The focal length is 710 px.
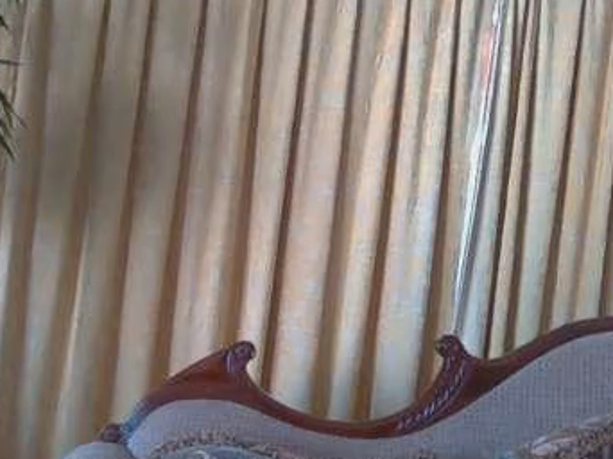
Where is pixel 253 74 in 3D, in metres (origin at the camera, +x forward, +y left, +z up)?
(2.482, 0.182, 0.524)

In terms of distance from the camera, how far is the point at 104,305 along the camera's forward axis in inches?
94.42

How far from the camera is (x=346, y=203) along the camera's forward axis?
245.3 centimetres

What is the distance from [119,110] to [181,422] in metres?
1.166

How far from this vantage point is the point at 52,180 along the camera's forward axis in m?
2.403

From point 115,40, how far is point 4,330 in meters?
1.049

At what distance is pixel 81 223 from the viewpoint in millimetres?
2404

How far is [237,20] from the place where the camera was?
8.173ft

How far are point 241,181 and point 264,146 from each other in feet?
0.478

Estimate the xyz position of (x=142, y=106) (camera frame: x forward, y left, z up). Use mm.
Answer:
(2447, 557, 412)

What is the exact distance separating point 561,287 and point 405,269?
58.5 centimetres

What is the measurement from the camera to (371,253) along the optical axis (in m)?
2.441

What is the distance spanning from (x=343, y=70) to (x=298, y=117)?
219 mm

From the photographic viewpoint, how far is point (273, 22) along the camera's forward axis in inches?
98.45

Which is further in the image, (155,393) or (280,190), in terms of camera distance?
(280,190)

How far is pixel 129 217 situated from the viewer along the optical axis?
2.418 m

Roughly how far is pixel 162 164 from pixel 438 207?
37.60 inches

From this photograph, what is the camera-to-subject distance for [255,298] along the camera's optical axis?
7.914ft

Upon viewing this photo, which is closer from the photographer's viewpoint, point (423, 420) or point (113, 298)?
point (423, 420)

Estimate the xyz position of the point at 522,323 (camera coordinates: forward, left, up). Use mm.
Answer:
(2497, -766, -336)

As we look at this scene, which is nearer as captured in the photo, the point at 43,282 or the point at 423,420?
the point at 423,420
